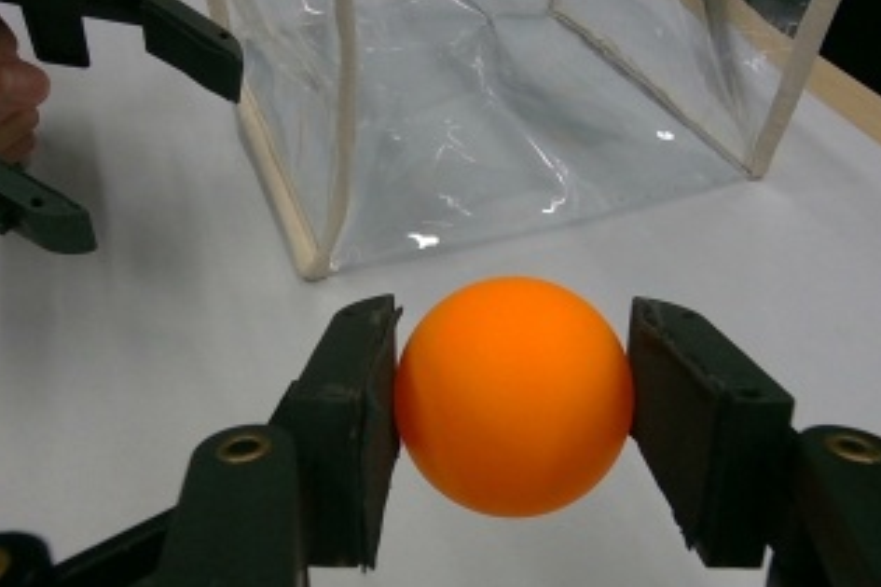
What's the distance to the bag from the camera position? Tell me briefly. Depth: 34.0 centimeters.
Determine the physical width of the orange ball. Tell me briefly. Roughly 3.5 centimeters.
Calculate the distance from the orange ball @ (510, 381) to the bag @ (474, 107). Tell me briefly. approx 29.1 centimeters
